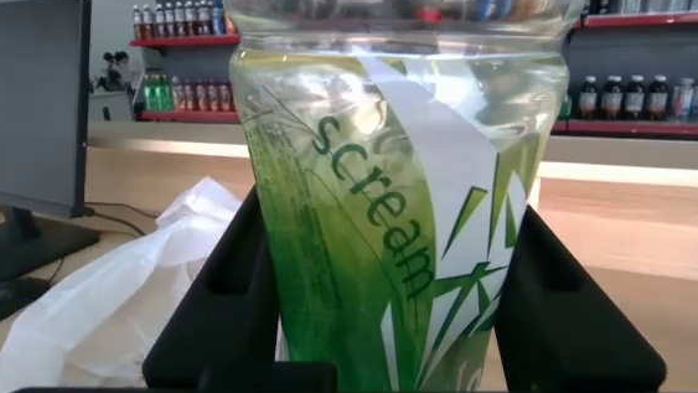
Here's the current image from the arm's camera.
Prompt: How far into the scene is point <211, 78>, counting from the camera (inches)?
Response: 86.4 inches

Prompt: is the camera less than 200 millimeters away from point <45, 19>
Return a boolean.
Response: false

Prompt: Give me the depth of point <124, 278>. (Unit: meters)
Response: 0.441 meters

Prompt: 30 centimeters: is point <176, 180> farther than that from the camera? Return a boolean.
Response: true

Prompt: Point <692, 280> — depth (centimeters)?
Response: 47.8 centimeters

